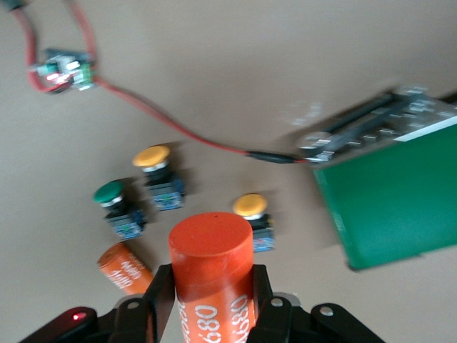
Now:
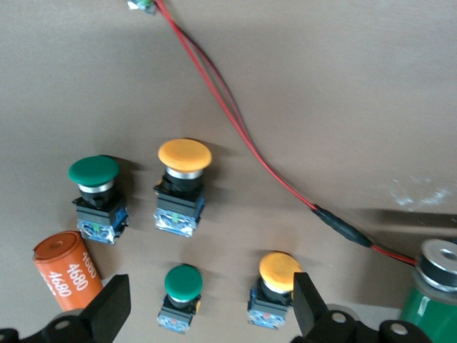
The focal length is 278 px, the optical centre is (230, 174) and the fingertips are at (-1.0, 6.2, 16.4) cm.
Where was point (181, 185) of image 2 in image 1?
[157, 174]
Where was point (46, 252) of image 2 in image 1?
[104, 260]
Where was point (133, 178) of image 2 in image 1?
[133, 188]
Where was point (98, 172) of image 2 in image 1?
[109, 190]
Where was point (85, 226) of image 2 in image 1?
[120, 231]
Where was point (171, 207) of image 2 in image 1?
[159, 192]
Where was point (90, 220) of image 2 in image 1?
[119, 224]
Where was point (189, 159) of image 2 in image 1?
[152, 156]
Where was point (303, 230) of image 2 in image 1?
[253, 172]
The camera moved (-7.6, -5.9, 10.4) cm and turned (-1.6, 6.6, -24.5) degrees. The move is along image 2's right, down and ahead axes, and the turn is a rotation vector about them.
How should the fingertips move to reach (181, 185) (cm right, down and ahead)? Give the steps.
Same point in image 1: (157, 174)
Lens distortion: small
Corrected for the turn = (157, 174) rotated by (1.6, -6.6, 24.5) degrees = (131, 128)
Shift in y = 128 - 185 = -57 px
Pixels from centre = 128 - 174 = -46 px
Depth = (focal length * move down - pixels from centre * move ahead) / shift = (278 * (-5.9) - (-46) * 10.4) / (-57) = (-1640.2 - (-478.4)) / (-57) = -1161.8 / (-57) = 20.4 cm
Right of the camera = (x - centre x) * depth / focal length = (181 - 230) * 20.4 / 278 = -3.6 cm
Down from the camera = (y - centre y) * depth / focal length = (185 - 174) * 20.4 / 278 = 0.8 cm
From the fingertips = (right, down, depth) - fingertips = (-3.6, 0.8, 20.4) - (-1.0, 6.2, 16.4) = (-2.6, -5.4, 4.0) cm
Would closing now pinch that exact spot? no
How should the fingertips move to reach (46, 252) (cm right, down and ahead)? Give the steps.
Same point in image 1: (104, 260)
Lens distortion: small
Corrected for the turn = (104, 260) rotated by (1.6, -6.6, 24.5) degrees = (40, 187)
Shift in y = 187 - 252 = -65 px
Pixels from centre = 187 - 174 = 13 px
Depth = (focal length * move down - pixels from centre * move ahead) / shift = (278 * (-5.9) - 13 * 10.4) / (-65) = (-1640.2 - 135.2) / (-65) = -1775.4 / (-65) = 27.3 cm
Right of the camera ≈ -18.3 cm
Down from the camera ≈ 7.8 cm
From the fingertips = (right, down, depth) - fingertips = (-18.3, 7.8, 27.3) - (-1.0, 6.2, 16.4) = (-17.3, 1.6, 10.9) cm
Would closing now pinch that exact spot? no
